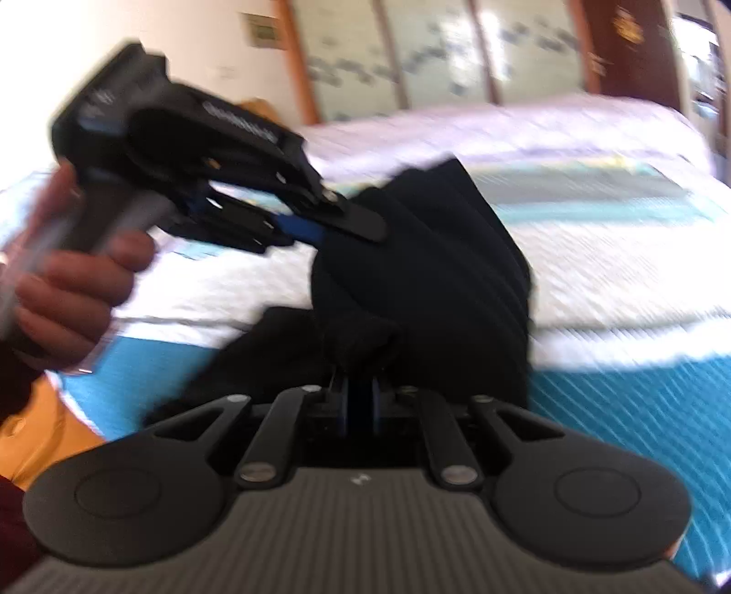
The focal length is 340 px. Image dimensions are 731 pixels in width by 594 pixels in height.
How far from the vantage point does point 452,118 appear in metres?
1.073

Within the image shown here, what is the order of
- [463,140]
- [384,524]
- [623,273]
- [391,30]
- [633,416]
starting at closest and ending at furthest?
[384,524] < [633,416] < [623,273] < [463,140] < [391,30]

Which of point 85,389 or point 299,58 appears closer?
point 85,389

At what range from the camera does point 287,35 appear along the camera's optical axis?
1953mm

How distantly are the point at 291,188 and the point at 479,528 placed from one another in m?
0.131

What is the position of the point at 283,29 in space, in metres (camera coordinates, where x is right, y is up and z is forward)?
(-0.551, 1.953, 1.917)

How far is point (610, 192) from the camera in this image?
1.694 feet

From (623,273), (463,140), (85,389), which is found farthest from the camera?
(463,140)

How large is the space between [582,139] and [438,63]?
4.892 ft

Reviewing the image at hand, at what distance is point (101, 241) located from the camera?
11.8 cm

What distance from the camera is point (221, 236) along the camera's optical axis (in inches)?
7.98

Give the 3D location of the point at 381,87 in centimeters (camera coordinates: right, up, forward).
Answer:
(16.1, 144.6, 206.9)

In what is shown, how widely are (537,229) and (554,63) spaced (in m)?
1.947

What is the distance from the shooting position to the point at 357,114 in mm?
2254

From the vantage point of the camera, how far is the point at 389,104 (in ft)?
6.969

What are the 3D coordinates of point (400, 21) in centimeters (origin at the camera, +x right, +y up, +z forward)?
(28.6, 183.2, 173.9)

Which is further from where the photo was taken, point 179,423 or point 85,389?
point 85,389

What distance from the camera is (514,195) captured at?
604 mm

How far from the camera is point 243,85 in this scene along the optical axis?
68.96 inches

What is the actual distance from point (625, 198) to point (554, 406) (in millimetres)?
520

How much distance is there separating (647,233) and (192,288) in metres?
0.794

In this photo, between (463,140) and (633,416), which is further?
(463,140)

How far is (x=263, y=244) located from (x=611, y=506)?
8.34 inches
